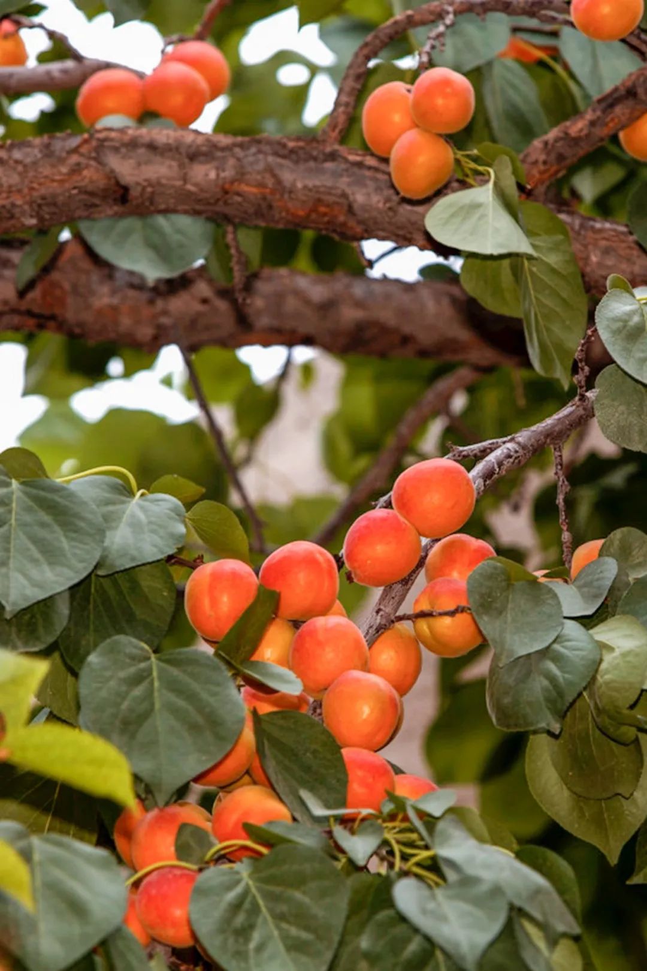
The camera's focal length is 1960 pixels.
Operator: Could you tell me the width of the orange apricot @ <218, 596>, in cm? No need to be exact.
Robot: 4
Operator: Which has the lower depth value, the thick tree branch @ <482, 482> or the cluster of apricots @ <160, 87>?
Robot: thick tree branch
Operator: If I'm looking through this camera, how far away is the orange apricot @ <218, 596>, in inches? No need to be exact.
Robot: 35
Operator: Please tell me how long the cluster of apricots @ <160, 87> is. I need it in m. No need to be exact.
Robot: 0.10
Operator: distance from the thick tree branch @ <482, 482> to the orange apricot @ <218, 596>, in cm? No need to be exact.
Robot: 15
